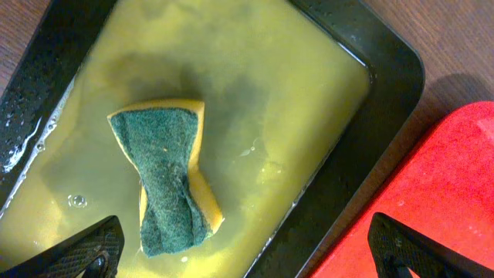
Along the tool axis, the dark green sponge at (x=155, y=131) sits beyond the tool tip by 5.6 centimetres.
The end effector points straight at the dark green sponge at (x=155, y=131) after shifting 5.1 centimetres to the left and 1.5 centimetres up.
